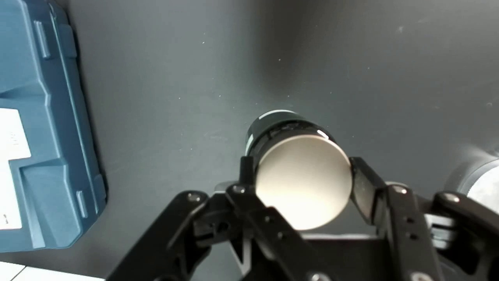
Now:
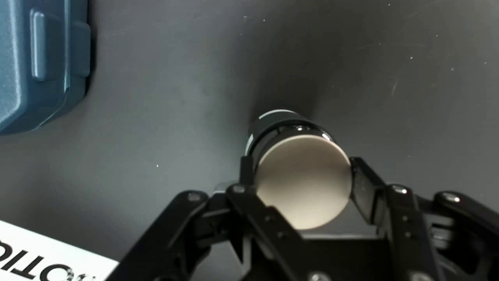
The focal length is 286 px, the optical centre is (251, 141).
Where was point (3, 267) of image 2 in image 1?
out of view
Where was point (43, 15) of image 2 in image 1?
[81, 190]
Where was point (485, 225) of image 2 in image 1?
on the gripper
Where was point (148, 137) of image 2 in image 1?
[144, 218]
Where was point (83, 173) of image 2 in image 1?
[113, 243]
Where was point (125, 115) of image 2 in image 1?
[129, 209]
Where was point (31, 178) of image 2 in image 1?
[86, 250]
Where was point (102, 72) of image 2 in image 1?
[112, 191]
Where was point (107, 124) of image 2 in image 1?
[120, 216]
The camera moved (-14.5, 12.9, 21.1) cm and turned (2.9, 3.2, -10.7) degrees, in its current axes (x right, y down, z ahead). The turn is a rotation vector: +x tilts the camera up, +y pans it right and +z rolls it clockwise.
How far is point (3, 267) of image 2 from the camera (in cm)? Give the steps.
Match in image 1: out of view, so can't triangulate
Depth ≈ 26.9 cm
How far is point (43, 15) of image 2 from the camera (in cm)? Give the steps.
Match in image 1: (81, 190)
Lens distortion: small
Without the rotation = (81, 190) rotated by (-2.9, -3.2, 10.7) degrees = (49, 172)
Disparity in y = 172 - 15 = 157 px
Pixels from centre = 172 - 141 = 31 px
Depth = (focal length × move down - pixels from centre × move ahead) / disparity = (286 × 12.9 - 31 × 21.1) / 157 = (3689.4 - 654.1) / 157 = 3035.3 / 157 = 19.3 cm
